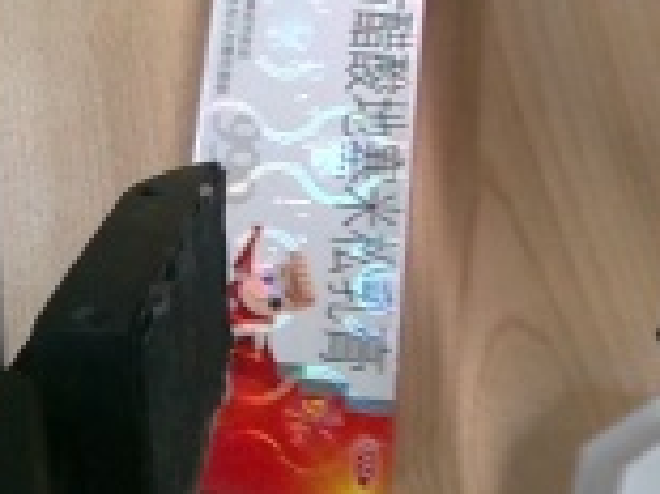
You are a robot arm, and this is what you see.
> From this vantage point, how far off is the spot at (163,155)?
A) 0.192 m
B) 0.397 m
A
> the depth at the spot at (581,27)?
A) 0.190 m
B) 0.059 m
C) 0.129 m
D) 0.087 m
A
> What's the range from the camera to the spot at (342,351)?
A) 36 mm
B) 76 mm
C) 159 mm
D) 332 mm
C
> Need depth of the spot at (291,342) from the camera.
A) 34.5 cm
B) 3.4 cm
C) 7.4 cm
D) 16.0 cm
D
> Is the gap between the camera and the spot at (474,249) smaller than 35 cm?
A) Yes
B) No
A
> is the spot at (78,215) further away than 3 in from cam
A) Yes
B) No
A
